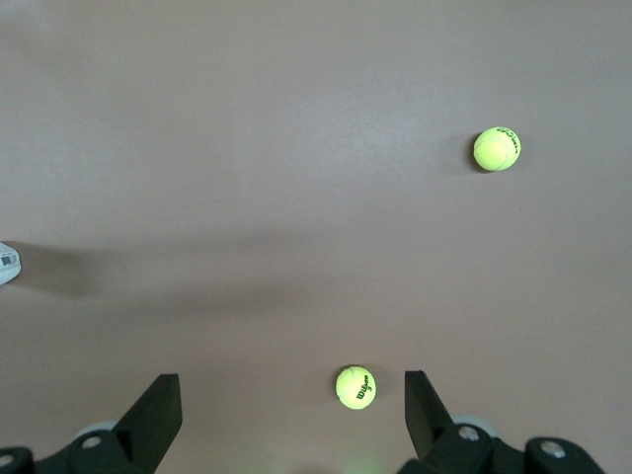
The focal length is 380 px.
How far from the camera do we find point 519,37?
59.5 cm

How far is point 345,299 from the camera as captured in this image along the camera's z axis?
0.668 metres

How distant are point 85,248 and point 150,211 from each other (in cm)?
13.3

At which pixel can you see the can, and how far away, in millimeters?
[5,265], 624 millimeters

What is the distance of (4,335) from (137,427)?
2.493ft

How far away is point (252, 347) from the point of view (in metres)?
0.681

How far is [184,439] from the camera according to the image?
0.713 m

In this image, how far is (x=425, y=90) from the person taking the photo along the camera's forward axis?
609 millimetres

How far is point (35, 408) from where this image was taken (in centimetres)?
69.8

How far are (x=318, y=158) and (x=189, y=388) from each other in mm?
474

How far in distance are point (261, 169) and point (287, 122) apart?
3.40 inches

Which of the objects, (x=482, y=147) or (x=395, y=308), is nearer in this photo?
(x=482, y=147)

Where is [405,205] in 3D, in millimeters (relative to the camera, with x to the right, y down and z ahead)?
(145, -55, 640)

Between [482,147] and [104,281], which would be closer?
[482,147]

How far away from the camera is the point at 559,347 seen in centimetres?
68.5

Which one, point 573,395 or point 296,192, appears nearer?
point 296,192

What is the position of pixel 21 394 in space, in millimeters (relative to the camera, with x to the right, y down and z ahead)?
(-544, 285, 693)

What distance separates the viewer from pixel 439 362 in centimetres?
68.9
